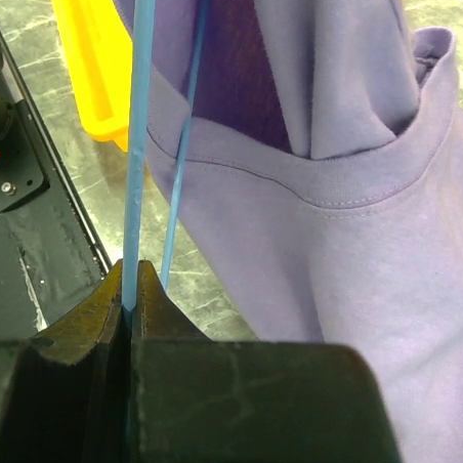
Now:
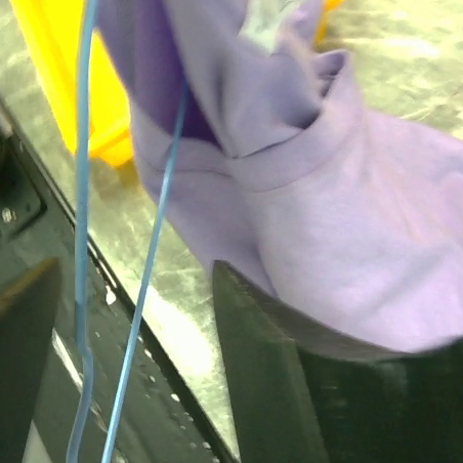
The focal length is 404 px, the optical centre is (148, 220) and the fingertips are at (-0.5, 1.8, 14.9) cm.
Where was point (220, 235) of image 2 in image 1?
[244, 246]
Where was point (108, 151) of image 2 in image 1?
[121, 136]
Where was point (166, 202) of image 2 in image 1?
[180, 197]
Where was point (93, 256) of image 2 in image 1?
[91, 242]
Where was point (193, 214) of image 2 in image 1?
[212, 216]
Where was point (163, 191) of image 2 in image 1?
[176, 182]
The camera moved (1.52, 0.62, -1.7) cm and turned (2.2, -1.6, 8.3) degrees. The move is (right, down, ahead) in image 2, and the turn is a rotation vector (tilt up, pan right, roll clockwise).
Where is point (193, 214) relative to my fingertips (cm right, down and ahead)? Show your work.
Match in image 1: (212, 216)
Lens distortion: small
Without the rotation = (212, 216) rotated by (-2.2, 1.6, -8.3) degrees = (223, 221)
Parallax in x = 223 - 193 = 30 px
Pixels from centre = 223 - 148 = 75 px
Depth = (focal length × move right - pixels from centre × move ahead) / parallax = (404 × 1.52 - 75 × (-1.7)) / 30 = (614.08 - (-127.5)) / 30 = 741.58 / 30 = 24.7 cm
Right of the camera = (x - centre x) × depth / focal length = (193 - 148) × 24.7 / 404 = 2.8 cm
Down from the camera = (y - centre y) × depth / focal length = (214 - 220) × 24.7 / 404 = -0.4 cm
From the fingertips = (right, down, depth) - fingertips = (2.8, -0.4, 24.7) - (-0.5, 1.8, 14.9) = (3.3, -2.2, 9.8) cm
Is that point where the fingertips would close? no
